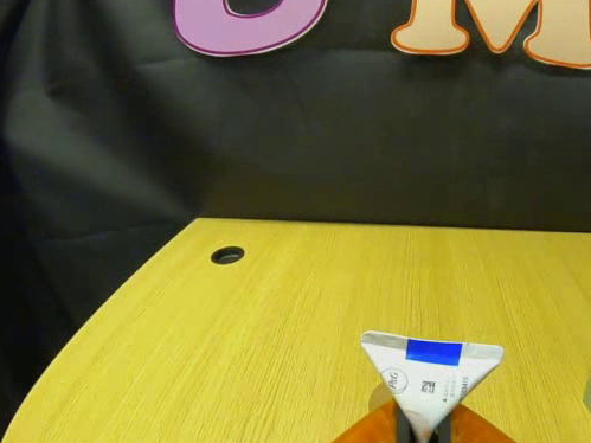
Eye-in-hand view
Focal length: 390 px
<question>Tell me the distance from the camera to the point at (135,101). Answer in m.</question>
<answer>0.604 metres</answer>
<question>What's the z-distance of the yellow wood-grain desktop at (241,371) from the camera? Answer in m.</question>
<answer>0.345 metres</answer>
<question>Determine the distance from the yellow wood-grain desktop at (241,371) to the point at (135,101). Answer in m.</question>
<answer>0.530 metres</answer>
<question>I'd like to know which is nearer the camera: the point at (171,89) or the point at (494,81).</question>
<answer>The point at (494,81)</answer>
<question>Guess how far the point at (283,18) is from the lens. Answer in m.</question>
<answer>0.500 metres</answer>
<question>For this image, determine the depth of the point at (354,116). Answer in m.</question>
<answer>0.559 metres</answer>
